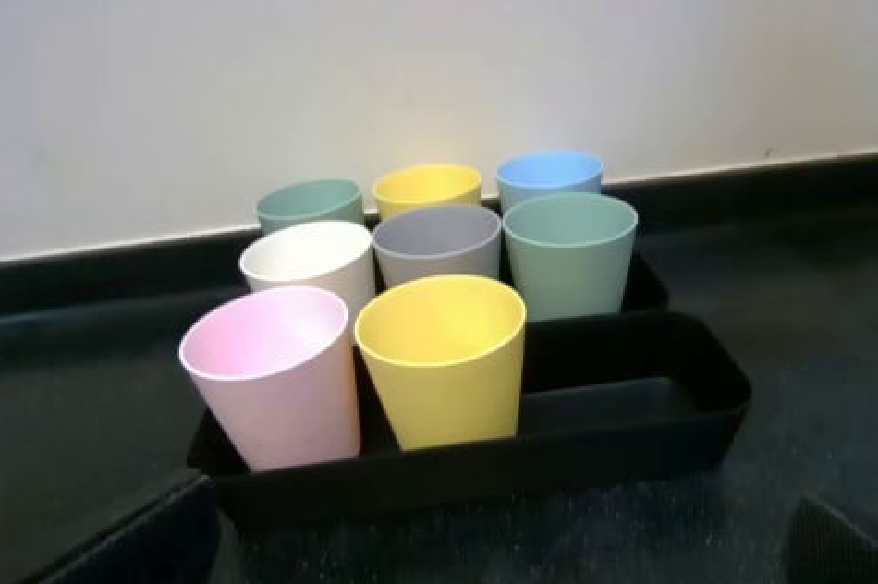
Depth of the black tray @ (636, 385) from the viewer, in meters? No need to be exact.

0.34 m

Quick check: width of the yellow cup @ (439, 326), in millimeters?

64 mm

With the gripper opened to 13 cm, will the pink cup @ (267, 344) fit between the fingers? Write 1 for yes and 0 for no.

1

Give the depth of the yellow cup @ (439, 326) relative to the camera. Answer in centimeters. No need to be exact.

30 cm

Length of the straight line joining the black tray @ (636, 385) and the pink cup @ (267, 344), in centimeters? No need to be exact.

20 cm

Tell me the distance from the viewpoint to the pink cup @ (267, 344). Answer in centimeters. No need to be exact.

30 cm

